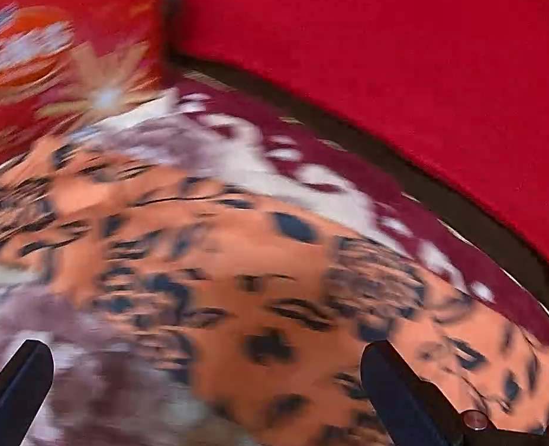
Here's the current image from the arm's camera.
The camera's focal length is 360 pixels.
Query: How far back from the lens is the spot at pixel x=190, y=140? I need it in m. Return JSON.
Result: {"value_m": 0.277}
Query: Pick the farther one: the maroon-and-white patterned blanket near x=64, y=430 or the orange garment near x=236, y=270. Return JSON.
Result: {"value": "orange garment"}
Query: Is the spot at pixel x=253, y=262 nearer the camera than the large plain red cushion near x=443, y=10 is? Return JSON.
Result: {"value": true}
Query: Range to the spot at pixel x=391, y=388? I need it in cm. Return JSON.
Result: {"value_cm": 9.1}
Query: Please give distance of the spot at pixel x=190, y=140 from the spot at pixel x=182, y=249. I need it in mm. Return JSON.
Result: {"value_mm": 116}
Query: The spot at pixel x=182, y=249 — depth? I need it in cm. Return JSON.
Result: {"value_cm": 19.5}
